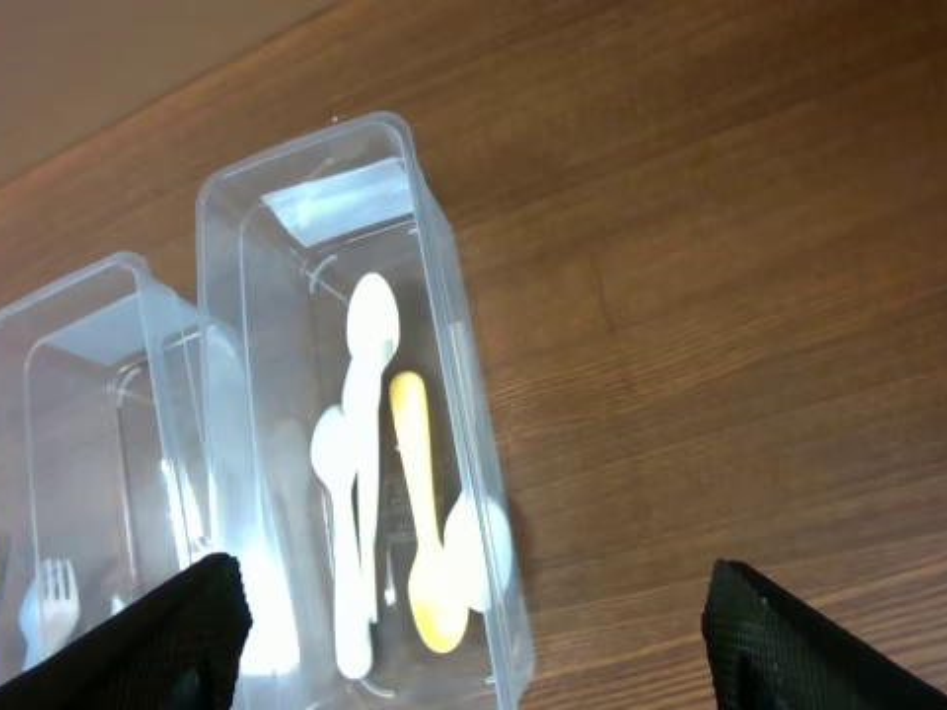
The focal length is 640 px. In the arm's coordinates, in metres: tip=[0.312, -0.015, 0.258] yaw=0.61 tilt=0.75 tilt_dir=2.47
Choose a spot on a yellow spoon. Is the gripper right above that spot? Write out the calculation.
Yellow spoon: at (442, 612)
Going straight down, the gripper lands at: (603, 551)
Error right in the image ≈ -0.086 m
Error up in the image ≈ -0.033 m
Image right, in the arm's axes = (cos(yaw), sin(yaw)) = (cos(0.61), sin(0.61)) = (0.820, 0.573)
Image up, in the arm's axes = (-sin(yaw), cos(yaw)) = (-0.573, 0.820)
Move = error right × image right + error up × image up = -0.086 × (0.820, 0.573) + (-0.033) × (-0.573, 0.820) = (-0.052, -0.076) m
Goal = tip + move = (0.312, -0.015) + (-0.052, -0.076) = (0.260, -0.091) m
Distance to move = √((-0.052)² + (-0.076)²) = 0.092 m
Lined up (within 0.02 m)? 0.092 ≥ 0.02, so no
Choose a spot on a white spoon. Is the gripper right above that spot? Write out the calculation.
White spoon: at (332, 452)
Going straight down, the gripper lands at: (603, 551)
Error right in the image ≈ -0.162 m
Error up in the image ≈ 0.057 m
Image right, in the arm's axes = (cos(yaw), sin(yaw)) = (cos(0.61), sin(0.61)) = (0.820, 0.573)
Image up, in the arm's axes = (-sin(yaw), cos(yaw)) = (-0.573, 0.820)
Move = error right × image right + error up × image up = -0.162 × (0.820, 0.573) + 0.057 × (-0.573, 0.820) = (-0.166, -0.046) m
Goal = tip + move = (0.312, -0.015) + (-0.166, -0.046) = (0.146, -0.061) m
Distance to move = √((-0.166)² + (-0.046)²) = 0.172 m
Lined up (within 0.02 m)? 0.172 ≥ 0.02, so no
